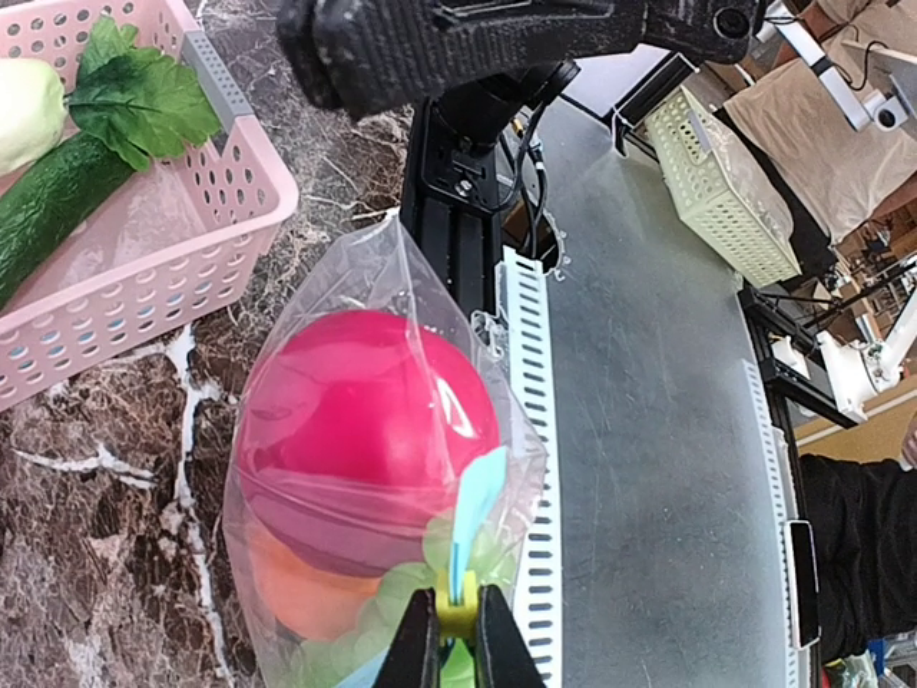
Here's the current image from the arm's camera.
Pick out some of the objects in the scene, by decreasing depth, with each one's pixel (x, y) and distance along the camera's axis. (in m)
- clear plastic bag: [747, 178], 0.564 m
- light green plastic basket: [705, 198], 0.518 m
- black smartphone: [798, 536], 0.439 m
- pink plastic basket: [185, 187], 0.256 m
- green leafy vegetable: [142, 103], 0.204 m
- green cucumber: [68, 184], 0.184 m
- red ball: [363, 429], 0.105 m

